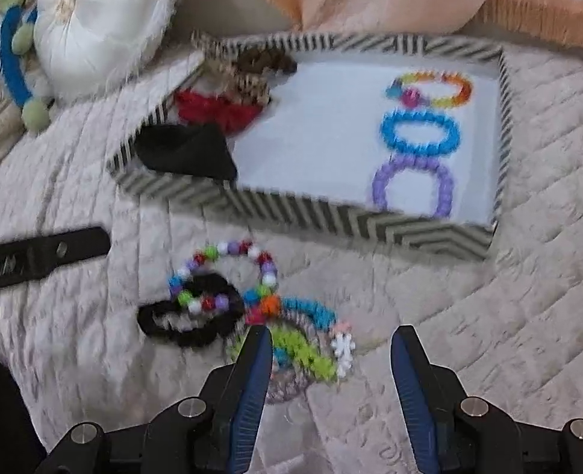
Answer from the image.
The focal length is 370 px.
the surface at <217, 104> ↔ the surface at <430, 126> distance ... 20.7 centimeters
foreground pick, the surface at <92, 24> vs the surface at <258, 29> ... the surface at <92, 24>
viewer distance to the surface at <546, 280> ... 18.5 centimeters
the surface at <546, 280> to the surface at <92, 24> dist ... 66.4 centimeters
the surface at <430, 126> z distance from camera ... 28.6 centimeters
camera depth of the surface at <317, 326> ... 20.2 centimeters
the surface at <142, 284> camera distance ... 26.4 centimeters
